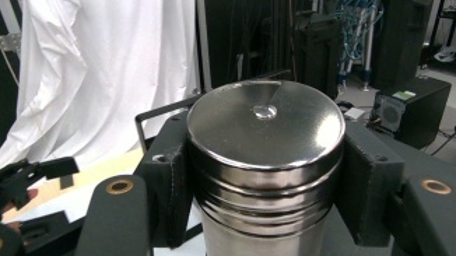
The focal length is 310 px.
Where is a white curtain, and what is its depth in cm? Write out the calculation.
Location: (102, 48)
Edges: (21, 65), (194, 61)
Size in the image = sqrt((194 - 21)**2 + (65 - 61)**2) = 173 px
Real size ~ 88.3 cm
Distance from the camera = focal length * real size / size in the image = 310 * 88.3 / 173 = 158.2 cm
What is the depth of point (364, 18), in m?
2.080
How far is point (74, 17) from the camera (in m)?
1.463
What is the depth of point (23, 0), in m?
1.337
